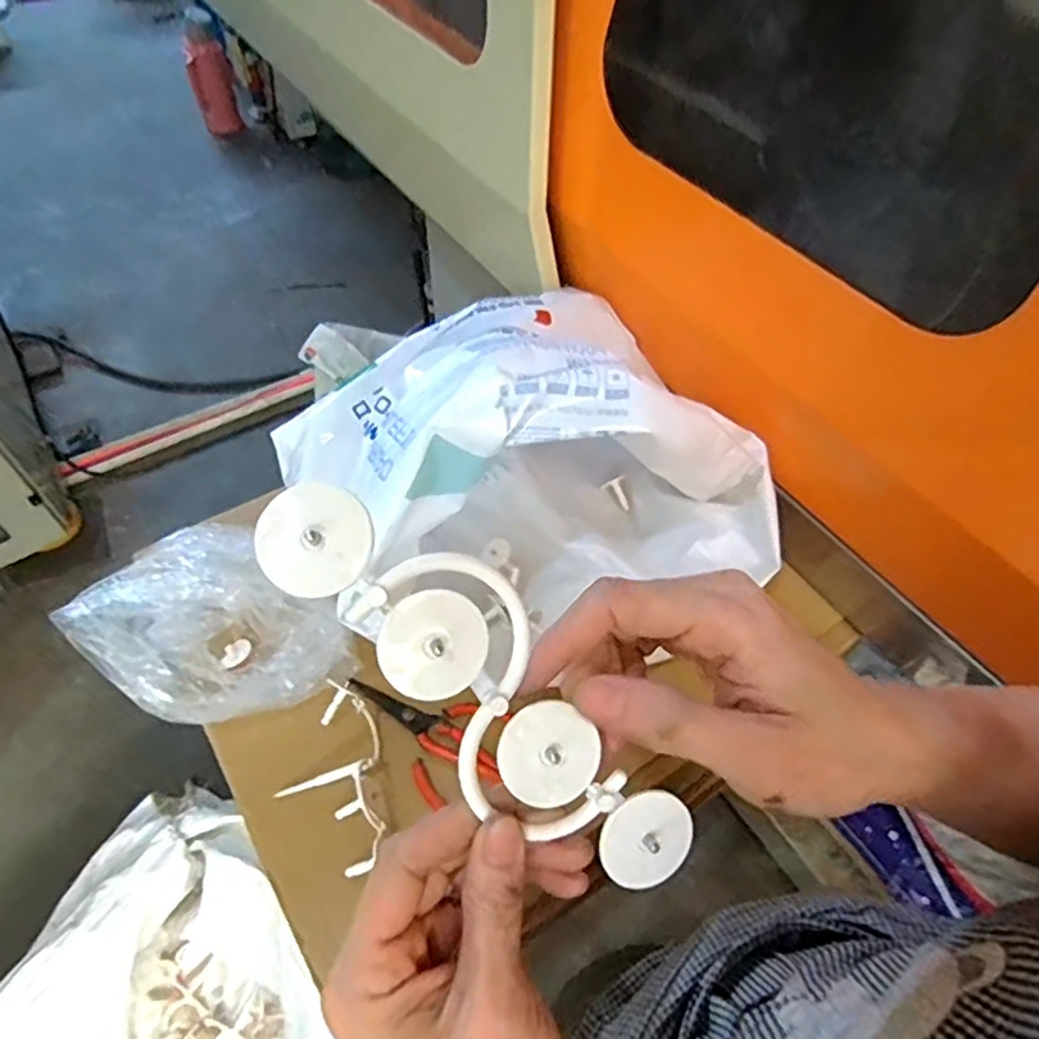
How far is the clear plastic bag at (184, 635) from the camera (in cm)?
60.5
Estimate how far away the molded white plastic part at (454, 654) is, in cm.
23.3
